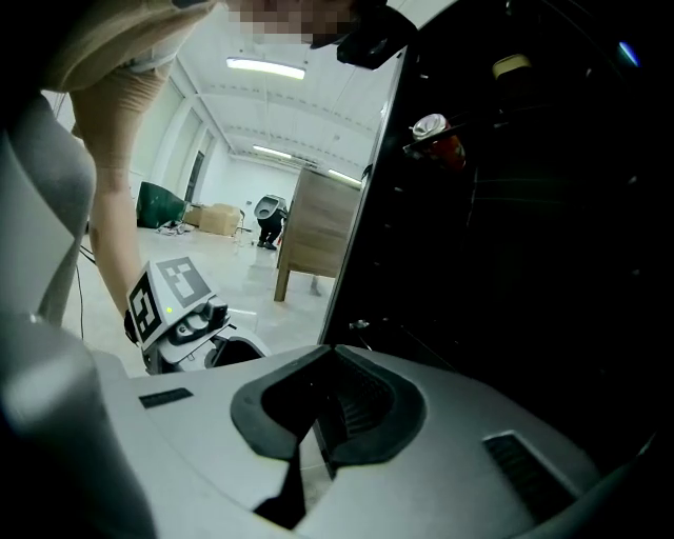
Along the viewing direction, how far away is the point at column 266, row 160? Approximately 479 cm.
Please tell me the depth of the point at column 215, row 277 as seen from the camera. Approximately 106 cm.
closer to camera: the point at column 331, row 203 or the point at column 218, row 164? The point at column 331, row 203.
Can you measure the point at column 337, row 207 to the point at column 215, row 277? Approximately 105 cm.
